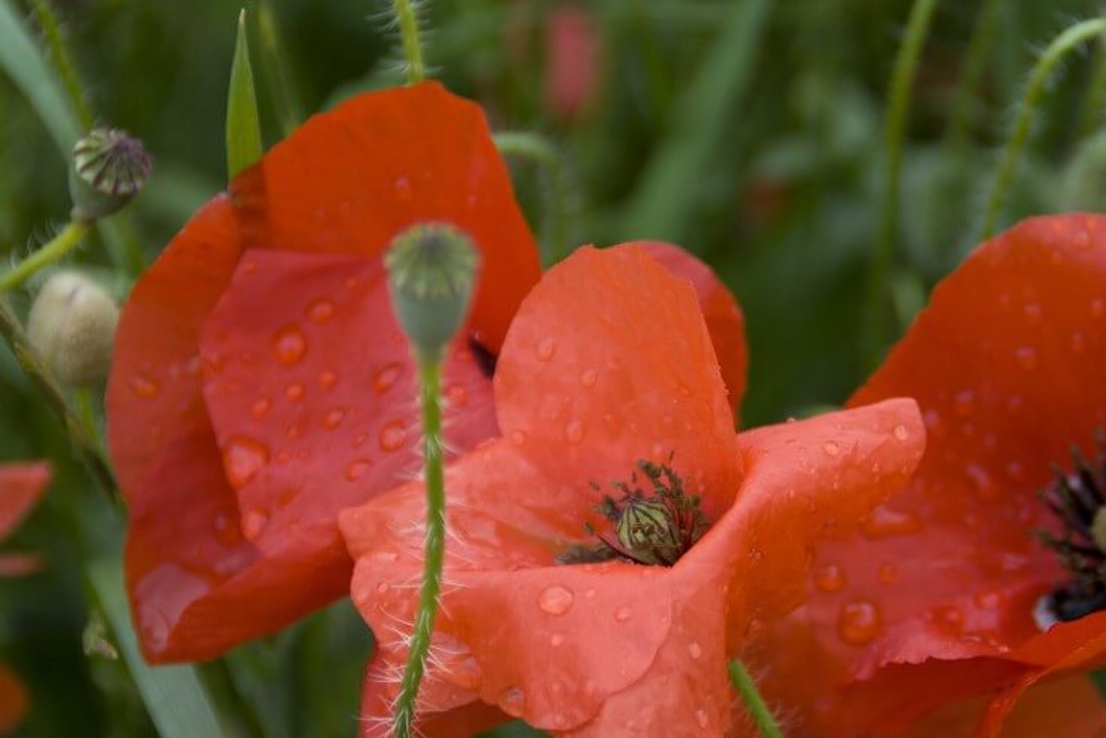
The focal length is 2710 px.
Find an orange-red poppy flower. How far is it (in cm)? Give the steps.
Pixel: (298, 363)
Endpoints: (145, 648), (443, 92)
Size in pixels = √((443 − 145)² + (648 − 92)²) = 631 px
Actual size ≈ 7.1 cm
Distance = focal length × actual size / size in pixels = 2710 × 7.1 / 631 = 30.5 cm
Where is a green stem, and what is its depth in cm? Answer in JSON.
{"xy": [429, 555], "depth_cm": 24.9}
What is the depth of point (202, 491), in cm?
30.9
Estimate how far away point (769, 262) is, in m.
0.431
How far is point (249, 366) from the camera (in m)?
0.303
